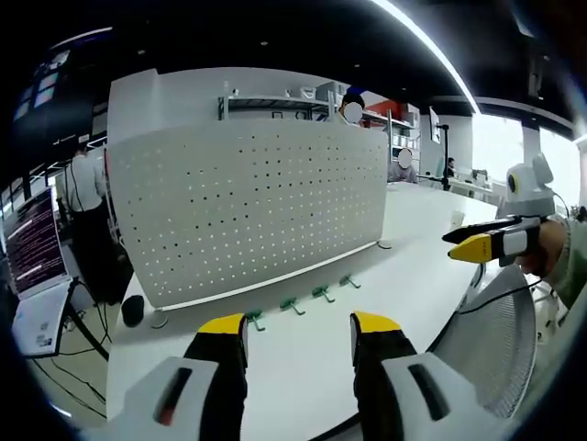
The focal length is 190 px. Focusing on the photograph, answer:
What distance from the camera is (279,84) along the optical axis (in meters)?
2.553

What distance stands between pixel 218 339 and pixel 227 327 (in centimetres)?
1.1

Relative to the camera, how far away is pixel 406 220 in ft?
2.716

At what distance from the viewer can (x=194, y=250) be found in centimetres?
34.7

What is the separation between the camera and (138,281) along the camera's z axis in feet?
1.404

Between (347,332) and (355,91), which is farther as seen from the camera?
(355,91)

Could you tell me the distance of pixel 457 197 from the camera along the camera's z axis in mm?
1288

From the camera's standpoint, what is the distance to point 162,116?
6.126 ft

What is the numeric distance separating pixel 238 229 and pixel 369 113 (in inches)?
133.91

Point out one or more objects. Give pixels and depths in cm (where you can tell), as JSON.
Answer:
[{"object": "laptop", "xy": [37, 266]}, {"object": "white table", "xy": [303, 358], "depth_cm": 26.0}, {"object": "white perforated mounting plate", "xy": [248, 207], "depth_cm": 37.7}]

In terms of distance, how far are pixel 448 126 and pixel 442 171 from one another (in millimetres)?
554

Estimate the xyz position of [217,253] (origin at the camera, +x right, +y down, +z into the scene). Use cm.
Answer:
(-16.2, 5.8, 37.3)

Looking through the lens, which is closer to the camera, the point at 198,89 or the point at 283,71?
the point at 198,89

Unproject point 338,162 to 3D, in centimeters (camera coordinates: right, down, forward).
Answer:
(10.3, -15.3, 45.2)

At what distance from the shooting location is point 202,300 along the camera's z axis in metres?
0.383

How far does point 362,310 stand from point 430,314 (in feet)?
0.510

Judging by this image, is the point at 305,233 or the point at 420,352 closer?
the point at 420,352

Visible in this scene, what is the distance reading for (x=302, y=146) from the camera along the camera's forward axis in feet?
1.291
